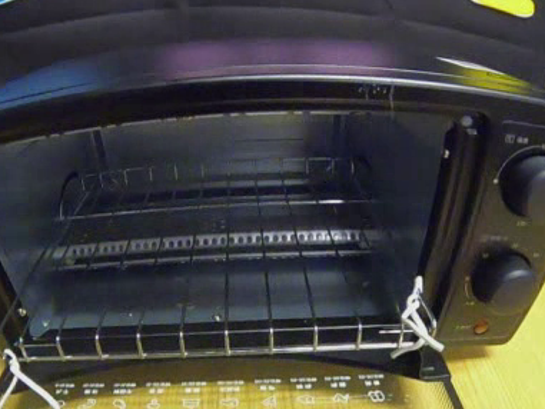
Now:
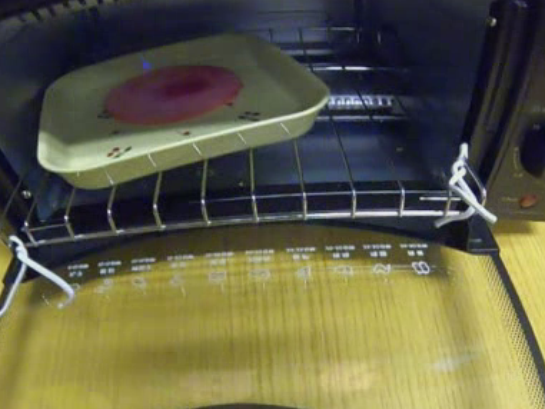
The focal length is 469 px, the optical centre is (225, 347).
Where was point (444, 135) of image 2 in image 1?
[403, 267]
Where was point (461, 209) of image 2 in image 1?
[413, 340]
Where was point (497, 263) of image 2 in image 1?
[448, 388]
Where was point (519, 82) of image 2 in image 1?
[470, 211]
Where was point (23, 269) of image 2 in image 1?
[14, 381]
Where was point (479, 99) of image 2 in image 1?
[434, 231]
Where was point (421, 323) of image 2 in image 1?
out of view
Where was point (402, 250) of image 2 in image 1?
[360, 381]
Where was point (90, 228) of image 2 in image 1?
[79, 350]
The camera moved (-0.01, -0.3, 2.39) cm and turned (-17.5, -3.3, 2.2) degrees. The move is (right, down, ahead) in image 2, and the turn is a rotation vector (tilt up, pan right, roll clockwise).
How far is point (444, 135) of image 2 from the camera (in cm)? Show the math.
Match in image 1: (403, 267)
Lens distortion: too large to triangulate
Depth ≈ 22.1 cm
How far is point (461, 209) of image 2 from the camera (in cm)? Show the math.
Match in image 1: (413, 340)
Lens distortion: too large to triangulate
Depth ≈ 21.8 cm
